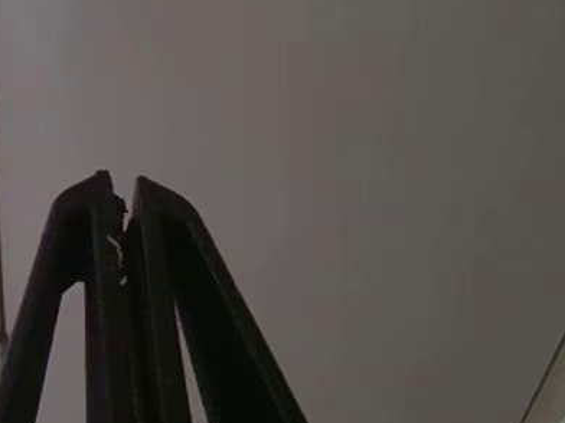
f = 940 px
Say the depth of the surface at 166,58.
~710 mm
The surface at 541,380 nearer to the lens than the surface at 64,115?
No
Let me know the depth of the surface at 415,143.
~761 mm
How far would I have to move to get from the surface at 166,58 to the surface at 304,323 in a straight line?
~289 mm
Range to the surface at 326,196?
~788 mm
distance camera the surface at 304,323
~874 mm
